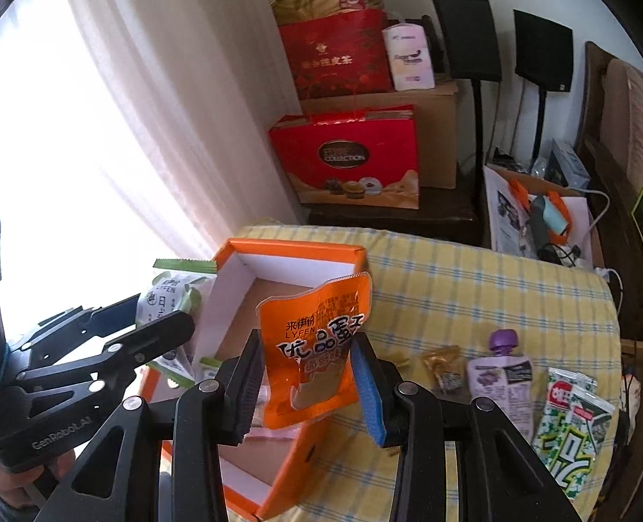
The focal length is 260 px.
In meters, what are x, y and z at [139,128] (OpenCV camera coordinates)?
(-0.232, -0.175, 0.249)

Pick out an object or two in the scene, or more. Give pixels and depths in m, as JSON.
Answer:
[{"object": "purple-capped pouch", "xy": [503, 370], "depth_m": 0.184}, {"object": "orange snack pouch", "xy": [314, 352], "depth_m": 0.105}, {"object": "small gold packet", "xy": [443, 361], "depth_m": 0.214}, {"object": "yellow checked cloth", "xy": [464, 293], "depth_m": 0.263}]

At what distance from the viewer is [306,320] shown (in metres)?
0.101

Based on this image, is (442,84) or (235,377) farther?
(442,84)

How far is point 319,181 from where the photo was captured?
0.633 metres

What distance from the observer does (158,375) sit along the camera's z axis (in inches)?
8.86

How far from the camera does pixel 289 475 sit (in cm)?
13.6

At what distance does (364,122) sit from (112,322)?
0.510 m

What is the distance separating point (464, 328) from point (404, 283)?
0.087 m

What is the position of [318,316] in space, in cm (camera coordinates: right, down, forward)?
(-0.1, 2.2, 10.2)

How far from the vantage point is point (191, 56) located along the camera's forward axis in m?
0.284

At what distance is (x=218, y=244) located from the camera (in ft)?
1.383

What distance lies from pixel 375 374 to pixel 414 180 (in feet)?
1.771

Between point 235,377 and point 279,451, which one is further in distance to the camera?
point 279,451

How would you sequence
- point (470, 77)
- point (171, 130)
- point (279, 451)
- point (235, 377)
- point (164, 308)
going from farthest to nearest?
point (470, 77)
point (171, 130)
point (279, 451)
point (164, 308)
point (235, 377)

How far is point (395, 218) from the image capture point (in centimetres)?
60.9

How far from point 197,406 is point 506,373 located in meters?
0.244

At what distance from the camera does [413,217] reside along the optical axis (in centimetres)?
59.6
